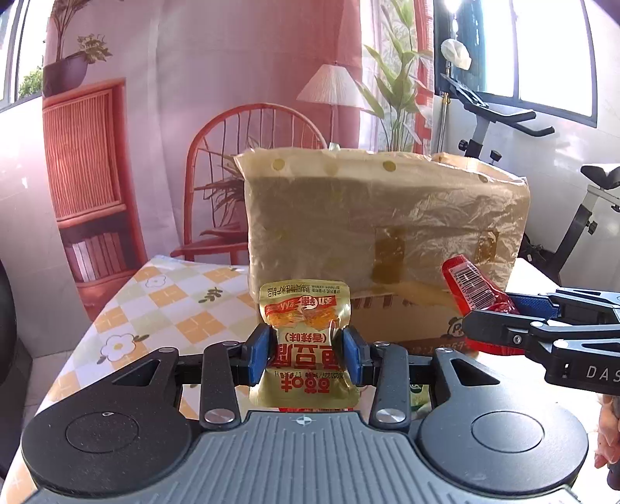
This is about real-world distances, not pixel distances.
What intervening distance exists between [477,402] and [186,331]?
373 mm

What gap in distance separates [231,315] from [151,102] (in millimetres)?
485

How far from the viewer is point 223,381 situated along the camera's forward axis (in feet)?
0.25

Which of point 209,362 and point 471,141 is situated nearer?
point 209,362

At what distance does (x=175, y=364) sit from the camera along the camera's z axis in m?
0.09

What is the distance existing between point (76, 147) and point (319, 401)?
2.147ft

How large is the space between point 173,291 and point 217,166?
334mm

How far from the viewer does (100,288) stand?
576 millimetres

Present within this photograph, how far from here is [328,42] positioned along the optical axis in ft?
2.05

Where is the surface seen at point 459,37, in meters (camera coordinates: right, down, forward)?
(0.955, -1.389, 1.187)

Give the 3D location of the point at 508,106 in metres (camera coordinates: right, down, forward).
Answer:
(1.052, -0.805, 1.056)

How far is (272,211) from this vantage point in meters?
0.23

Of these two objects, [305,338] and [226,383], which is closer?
[226,383]

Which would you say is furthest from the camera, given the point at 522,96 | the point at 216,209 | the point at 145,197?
the point at 522,96

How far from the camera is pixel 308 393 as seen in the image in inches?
4.83

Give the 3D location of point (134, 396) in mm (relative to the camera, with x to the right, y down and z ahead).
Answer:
(-45, 35, 61)

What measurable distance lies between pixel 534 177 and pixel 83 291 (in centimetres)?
176.7

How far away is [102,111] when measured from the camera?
433 millimetres

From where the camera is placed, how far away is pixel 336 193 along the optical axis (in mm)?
224

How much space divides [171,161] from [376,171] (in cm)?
53.2

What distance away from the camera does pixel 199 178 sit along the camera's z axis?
24.88 inches

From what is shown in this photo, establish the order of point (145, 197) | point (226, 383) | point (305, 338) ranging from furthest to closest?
point (145, 197), point (305, 338), point (226, 383)
